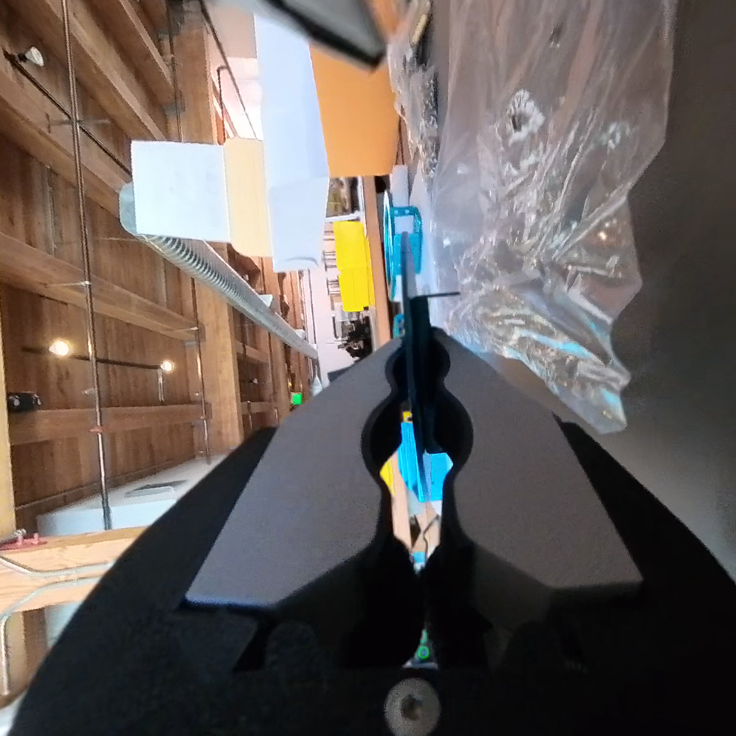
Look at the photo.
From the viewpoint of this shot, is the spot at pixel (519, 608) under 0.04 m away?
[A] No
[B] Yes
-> [A]
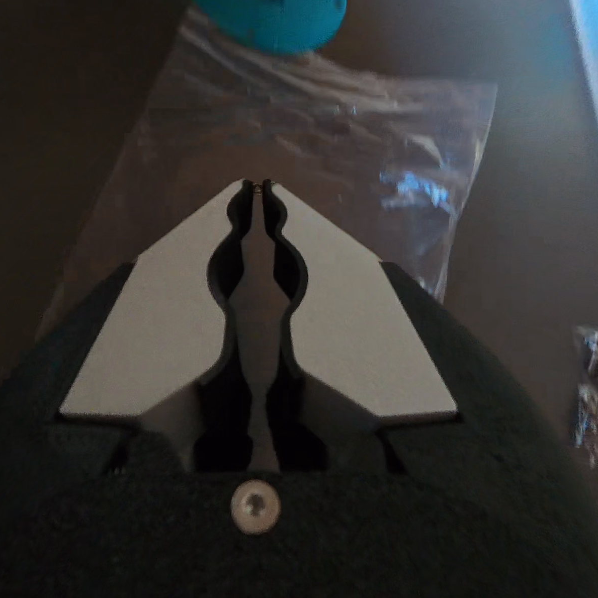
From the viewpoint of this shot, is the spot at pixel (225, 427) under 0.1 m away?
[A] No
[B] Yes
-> [A]
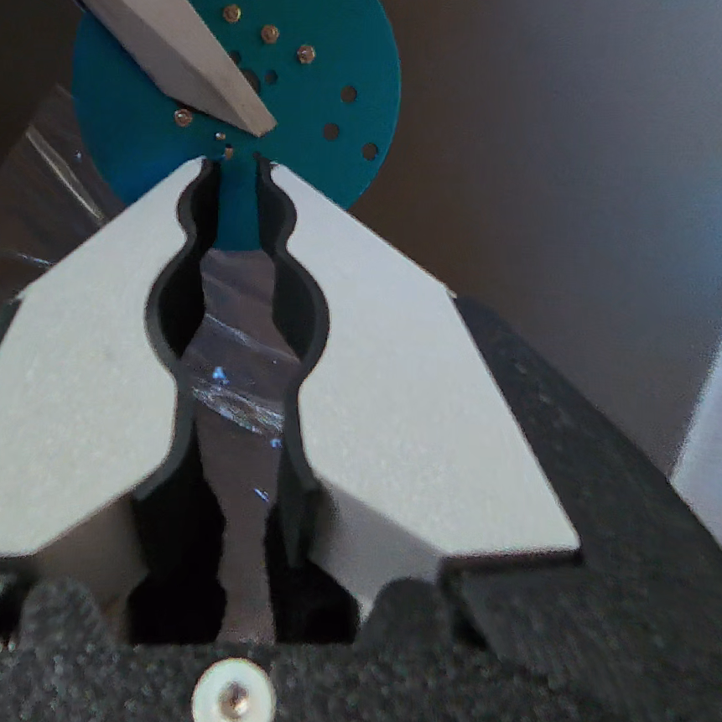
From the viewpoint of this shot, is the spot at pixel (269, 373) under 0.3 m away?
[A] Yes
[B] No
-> [A]
